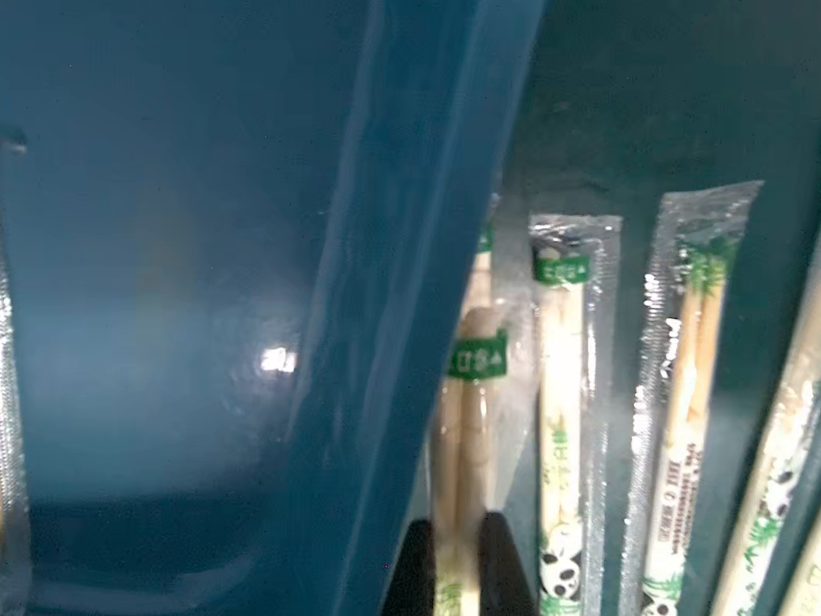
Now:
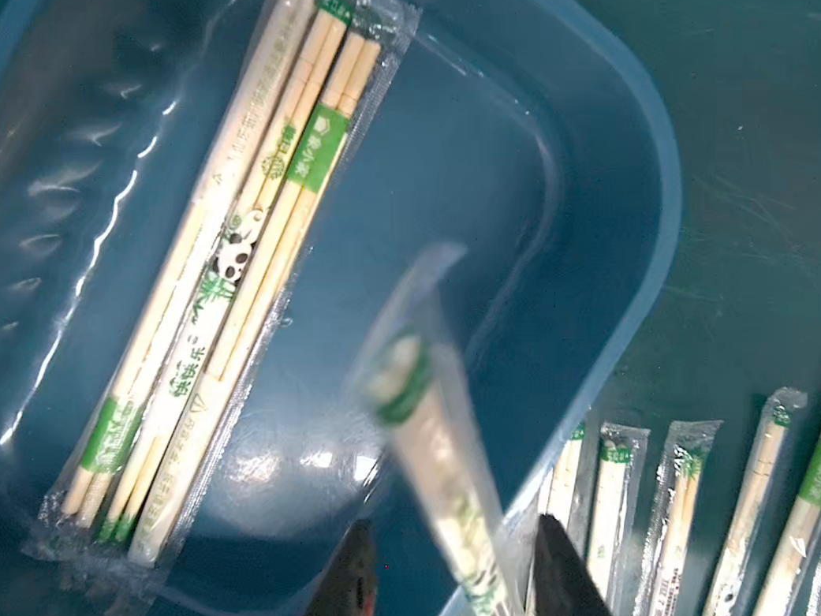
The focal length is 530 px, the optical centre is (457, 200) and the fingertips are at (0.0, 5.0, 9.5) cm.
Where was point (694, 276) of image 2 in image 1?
out of view
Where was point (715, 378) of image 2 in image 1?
[745, 106]
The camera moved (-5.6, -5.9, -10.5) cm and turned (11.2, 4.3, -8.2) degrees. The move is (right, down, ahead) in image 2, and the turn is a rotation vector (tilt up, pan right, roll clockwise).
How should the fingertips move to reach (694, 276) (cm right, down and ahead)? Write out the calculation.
Match in image 1: out of view, so can't triangulate
Depth by eye ~ 21.6 cm
Right of the camera ~ 9.7 cm
Down from the camera ~ 2.9 cm
From the fingertips = (right, down, depth) - fingertips = (9.7, 2.9, 21.6) - (0.0, 5.0, 9.5) = (9.7, -2.1, 12.1) cm
If I closed now, would that point be between the fingertips? no
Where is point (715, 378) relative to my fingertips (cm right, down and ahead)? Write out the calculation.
Match in image 1: (745, 106)
Lens distortion: small, but non-square pixels can throw off triangulation
Depth by eye ~ 22.4 cm
Right of the camera ~ 10.9 cm
Down from the camera ~ 7.1 cm
From the fingertips = (right, down, depth) - fingertips = (10.9, 7.1, 22.4) - (0.0, 5.0, 9.5) = (10.9, 2.1, 12.9) cm
If I closed now, would that point be between the fingertips? no
